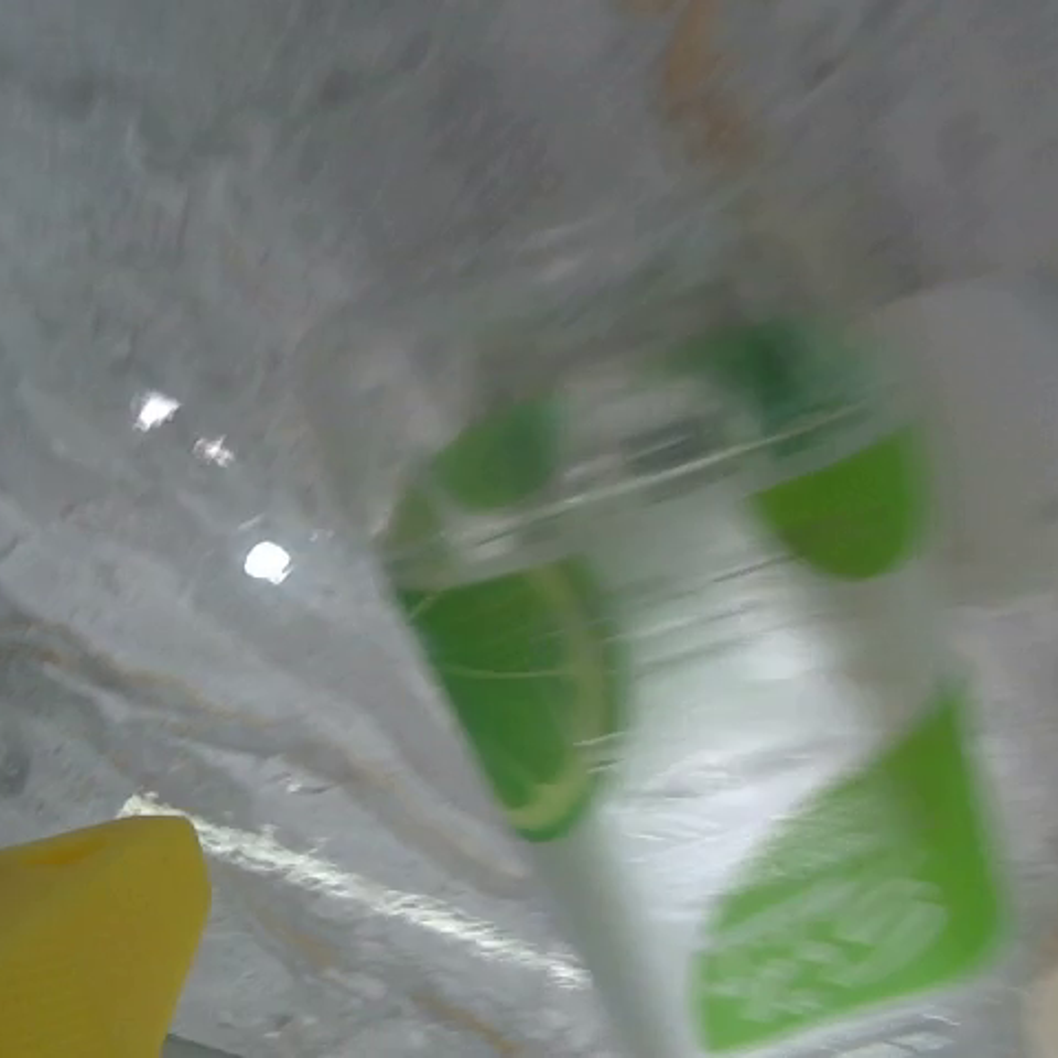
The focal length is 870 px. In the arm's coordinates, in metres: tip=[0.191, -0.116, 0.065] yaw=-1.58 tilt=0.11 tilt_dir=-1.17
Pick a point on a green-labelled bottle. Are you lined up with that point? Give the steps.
Green-labelled bottle: pixel (776, 726)
Where the gripper would land: (587, 603)
Offset right in the image ~ 0.017 m
Offset up in the image ~ 0.013 m, ignoring height (the point only appears below the landing spot because of the viewpoint)
Image right, in the arm's axes = (cos(yaw), sin(yaw)) = (cos(-1.58), sin(-1.58)) = (-0.009, -1.000)
Image up, in the arm's axes = (-sin(yaw), cos(yaw)) = (1.000, -0.009)
Move = offset right * image right + offset up * image up = 0.017 * (-0.009, -1.000) + 0.013 * (1.000, -0.009) = (0.013, -0.017) m
Target = tip + move = (0.191, -0.116) + (0.013, -0.017) = (0.204, -0.133) m
Distance to move = sqrt(0.013**2 + (-0.017)**2) = 0.021 m
Lined up (within 0.02 m)? 0.021 >= 0.02, so no
